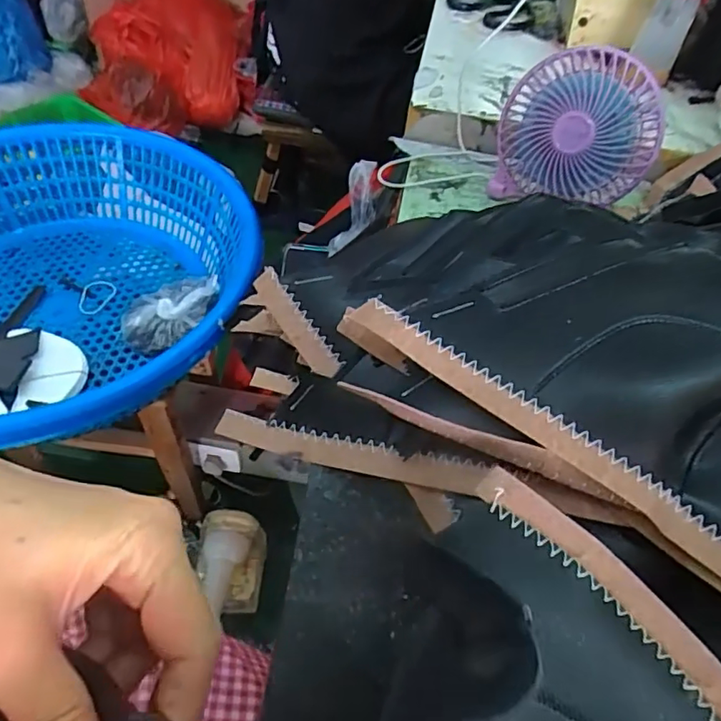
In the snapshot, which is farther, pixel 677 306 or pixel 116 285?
pixel 116 285

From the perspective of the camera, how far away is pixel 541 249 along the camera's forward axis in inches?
12.22

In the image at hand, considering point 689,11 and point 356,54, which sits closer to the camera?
point 689,11

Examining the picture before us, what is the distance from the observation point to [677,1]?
0.603 m

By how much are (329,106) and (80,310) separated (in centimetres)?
59.4

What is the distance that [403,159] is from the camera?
0.576 metres

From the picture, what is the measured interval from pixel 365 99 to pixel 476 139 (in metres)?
0.503

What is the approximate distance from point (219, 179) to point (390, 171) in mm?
325

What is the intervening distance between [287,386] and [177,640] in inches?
6.86

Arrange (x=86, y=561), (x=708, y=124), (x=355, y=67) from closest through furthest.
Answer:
(x=86, y=561)
(x=708, y=124)
(x=355, y=67)

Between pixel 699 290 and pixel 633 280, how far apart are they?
0.098 feet

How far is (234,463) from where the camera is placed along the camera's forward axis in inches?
37.39

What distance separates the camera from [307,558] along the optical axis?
28.0cm

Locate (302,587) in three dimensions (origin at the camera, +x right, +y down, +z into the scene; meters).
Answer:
(-0.027, 0.108, 0.271)

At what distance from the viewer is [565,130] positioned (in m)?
0.476

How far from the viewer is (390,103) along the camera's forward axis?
1.009 metres

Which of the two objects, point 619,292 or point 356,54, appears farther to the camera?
point 356,54

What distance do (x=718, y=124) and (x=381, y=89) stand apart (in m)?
0.576

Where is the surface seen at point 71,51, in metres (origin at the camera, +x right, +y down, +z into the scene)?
(-0.865, -0.925, 1.698)

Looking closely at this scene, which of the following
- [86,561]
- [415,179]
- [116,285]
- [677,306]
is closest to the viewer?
[86,561]

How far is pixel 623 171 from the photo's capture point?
0.493 metres

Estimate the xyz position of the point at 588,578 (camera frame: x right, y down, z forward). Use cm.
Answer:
(9.0, 8.6, 22.3)

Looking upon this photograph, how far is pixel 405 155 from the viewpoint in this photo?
1.911ft
